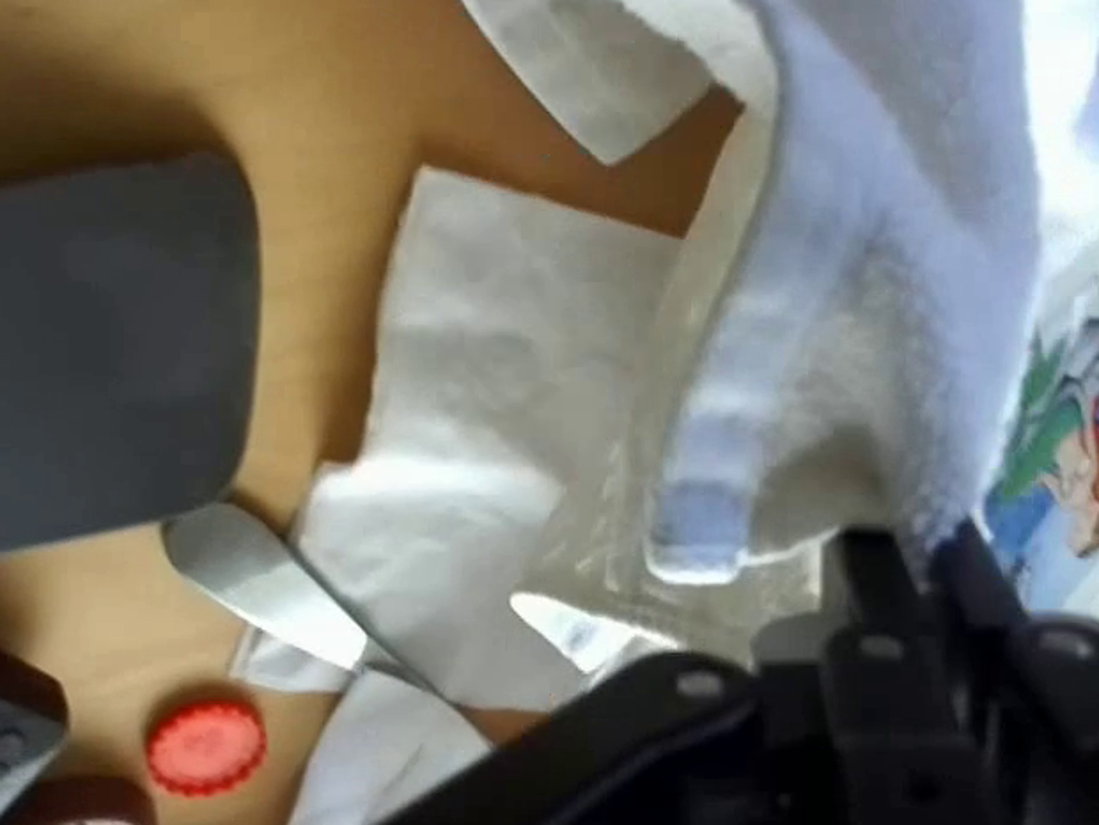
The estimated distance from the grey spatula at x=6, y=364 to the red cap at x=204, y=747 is fourteen centimetres.
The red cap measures three centimetres across.
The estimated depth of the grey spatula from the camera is twenty-seven centimetres.
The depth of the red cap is thirty-seven centimetres.
